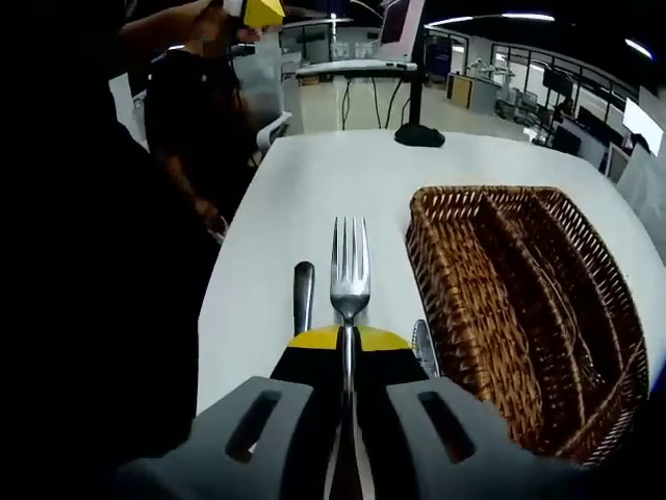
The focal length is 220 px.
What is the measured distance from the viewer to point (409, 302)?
0.170 metres

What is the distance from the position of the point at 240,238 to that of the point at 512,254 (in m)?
0.279

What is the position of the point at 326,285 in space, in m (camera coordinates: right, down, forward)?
(-0.015, 0.045, 0.183)

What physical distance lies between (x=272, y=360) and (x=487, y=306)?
0.180 m

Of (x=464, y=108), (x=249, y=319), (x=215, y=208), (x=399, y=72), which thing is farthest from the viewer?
(x=464, y=108)

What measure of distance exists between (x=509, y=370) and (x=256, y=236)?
0.906ft

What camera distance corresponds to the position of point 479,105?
3350 millimetres

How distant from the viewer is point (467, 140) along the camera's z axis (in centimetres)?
41.1

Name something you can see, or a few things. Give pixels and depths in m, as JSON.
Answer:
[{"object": "silver fork", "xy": [349, 266], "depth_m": 0.148}, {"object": "dark-handled utensil", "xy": [303, 297], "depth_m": 0.175}, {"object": "basket", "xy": [458, 292], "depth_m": 0.119}, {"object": "monitor stand", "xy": [419, 133], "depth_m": 0.375}, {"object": "knife", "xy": [424, 349], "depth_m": 0.139}]

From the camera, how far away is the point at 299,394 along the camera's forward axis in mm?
56

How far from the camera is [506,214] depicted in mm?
217

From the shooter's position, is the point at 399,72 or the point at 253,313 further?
the point at 399,72

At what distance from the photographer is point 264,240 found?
8.95 inches

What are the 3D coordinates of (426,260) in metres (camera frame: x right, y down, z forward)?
(0.063, 0.022, 0.162)

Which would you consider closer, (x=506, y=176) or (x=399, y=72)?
(x=506, y=176)

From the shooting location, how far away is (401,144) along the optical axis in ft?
1.276

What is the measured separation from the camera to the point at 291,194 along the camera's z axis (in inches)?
11.16

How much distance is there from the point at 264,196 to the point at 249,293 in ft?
0.492
